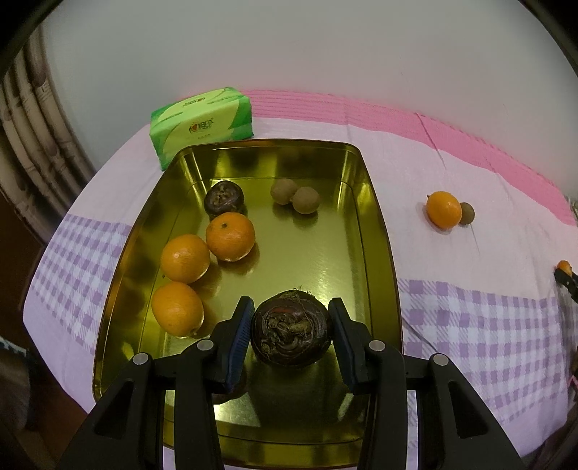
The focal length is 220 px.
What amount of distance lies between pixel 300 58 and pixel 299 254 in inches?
16.04

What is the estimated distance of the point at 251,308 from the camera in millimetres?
110

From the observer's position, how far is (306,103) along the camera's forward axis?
35.2 cm

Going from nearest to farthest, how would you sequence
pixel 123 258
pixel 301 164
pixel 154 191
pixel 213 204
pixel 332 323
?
pixel 332 323 → pixel 123 258 → pixel 154 191 → pixel 213 204 → pixel 301 164

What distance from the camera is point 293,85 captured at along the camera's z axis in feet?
1.25

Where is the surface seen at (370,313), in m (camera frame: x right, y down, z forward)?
(0.059, 0.050, 0.150)

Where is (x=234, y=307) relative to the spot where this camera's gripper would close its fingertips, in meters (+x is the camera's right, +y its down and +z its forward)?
(-0.041, 0.011, 0.025)

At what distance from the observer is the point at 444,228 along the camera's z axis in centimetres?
18.7

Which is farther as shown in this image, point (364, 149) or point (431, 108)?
point (431, 108)

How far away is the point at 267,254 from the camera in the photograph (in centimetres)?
17.9

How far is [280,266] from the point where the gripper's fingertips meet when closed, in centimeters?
4.7

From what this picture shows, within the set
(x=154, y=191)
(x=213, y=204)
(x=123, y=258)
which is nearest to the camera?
(x=123, y=258)

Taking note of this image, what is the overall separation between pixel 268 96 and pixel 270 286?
391 mm

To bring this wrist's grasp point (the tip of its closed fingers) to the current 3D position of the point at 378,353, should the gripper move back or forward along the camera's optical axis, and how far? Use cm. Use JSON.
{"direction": "back", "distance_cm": 6.0}

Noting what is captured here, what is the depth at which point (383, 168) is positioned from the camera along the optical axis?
24.3 centimetres

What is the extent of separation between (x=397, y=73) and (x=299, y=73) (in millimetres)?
202

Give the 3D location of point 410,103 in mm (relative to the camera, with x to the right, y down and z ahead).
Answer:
(254, -297, 346)

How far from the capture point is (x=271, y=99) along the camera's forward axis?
36.6 centimetres

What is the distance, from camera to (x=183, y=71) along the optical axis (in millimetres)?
363

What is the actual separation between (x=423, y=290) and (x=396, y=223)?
0.07 metres

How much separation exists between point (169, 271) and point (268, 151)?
138mm

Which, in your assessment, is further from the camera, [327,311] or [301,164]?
[301,164]

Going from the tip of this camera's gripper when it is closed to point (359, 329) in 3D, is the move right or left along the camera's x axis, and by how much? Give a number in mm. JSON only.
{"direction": "right", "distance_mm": 30}

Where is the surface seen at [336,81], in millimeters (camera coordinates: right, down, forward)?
(93, -330, 354)

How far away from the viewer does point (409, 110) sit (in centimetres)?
36.0

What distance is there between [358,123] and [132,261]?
0.35 metres

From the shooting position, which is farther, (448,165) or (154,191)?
(448,165)
